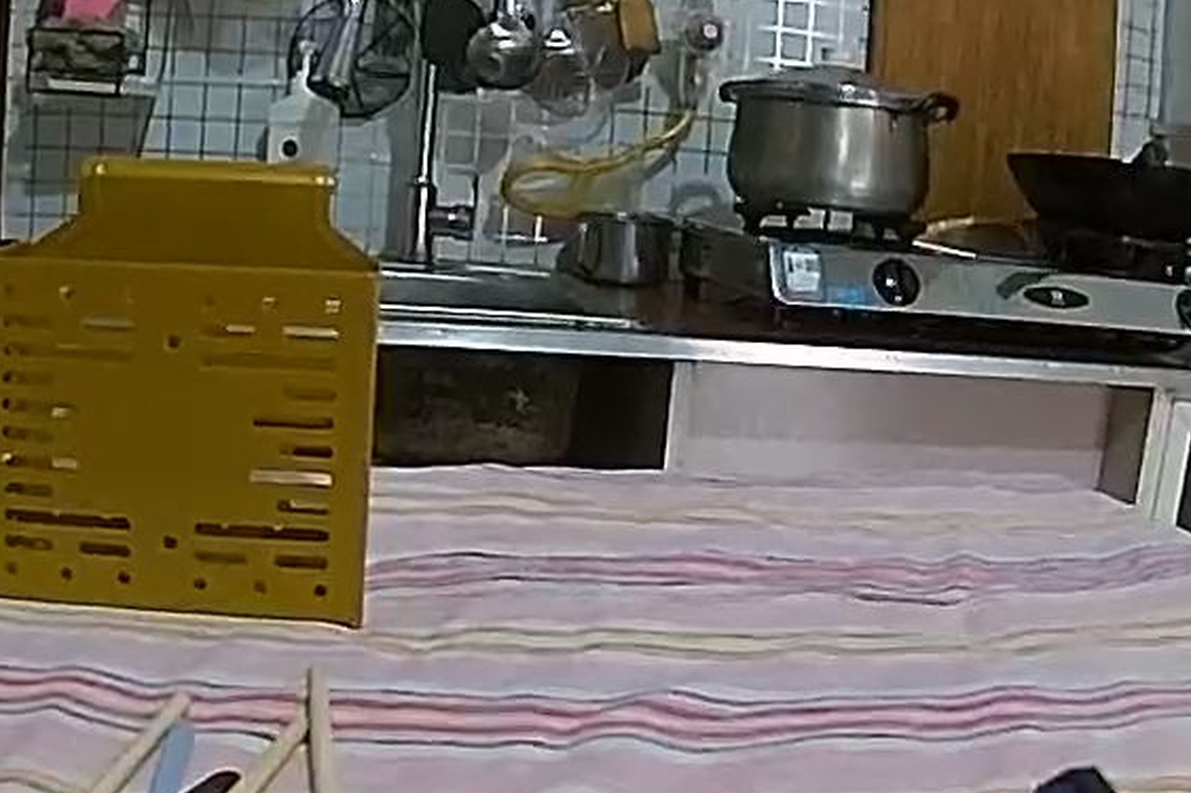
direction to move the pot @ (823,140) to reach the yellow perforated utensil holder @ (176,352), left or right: left
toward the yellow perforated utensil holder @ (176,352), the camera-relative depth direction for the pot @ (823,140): closer
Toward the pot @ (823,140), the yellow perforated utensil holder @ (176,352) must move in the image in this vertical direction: up.
